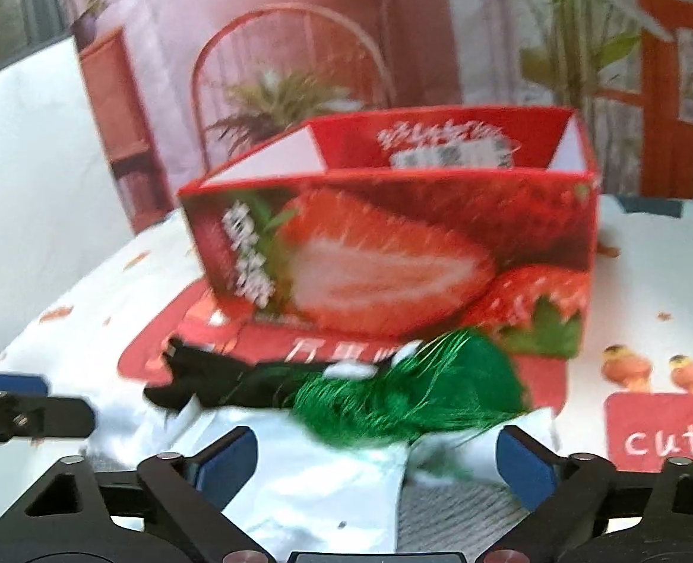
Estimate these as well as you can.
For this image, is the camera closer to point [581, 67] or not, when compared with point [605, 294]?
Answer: nope
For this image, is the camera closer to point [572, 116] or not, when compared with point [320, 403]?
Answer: nope
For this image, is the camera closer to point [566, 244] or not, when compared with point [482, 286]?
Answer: yep
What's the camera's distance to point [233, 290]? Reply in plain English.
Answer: The image puts point [233, 290] at a depth of 37.3 cm.
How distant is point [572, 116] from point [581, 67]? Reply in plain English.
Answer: Going straight from point [581, 67] to point [572, 116] covers 25.8 cm.
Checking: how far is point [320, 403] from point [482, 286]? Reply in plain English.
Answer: The distance of point [320, 403] from point [482, 286] is about 12.6 cm.
